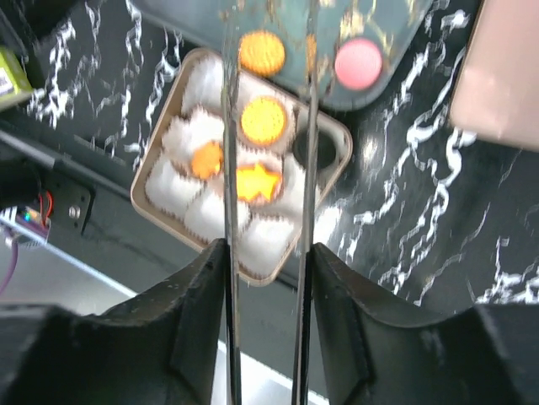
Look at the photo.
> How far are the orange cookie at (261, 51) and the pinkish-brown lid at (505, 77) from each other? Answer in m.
About 0.234 m apart.
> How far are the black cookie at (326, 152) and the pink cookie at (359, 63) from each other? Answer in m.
About 0.092 m apart.
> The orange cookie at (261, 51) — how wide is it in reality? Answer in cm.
I'd estimate 4.5 cm.
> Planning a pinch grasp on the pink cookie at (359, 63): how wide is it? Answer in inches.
1.8 in, roughly.
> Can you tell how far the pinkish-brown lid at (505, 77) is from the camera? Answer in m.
Depth: 0.308 m.
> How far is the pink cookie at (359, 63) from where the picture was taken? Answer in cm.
Its depth is about 32.4 cm.
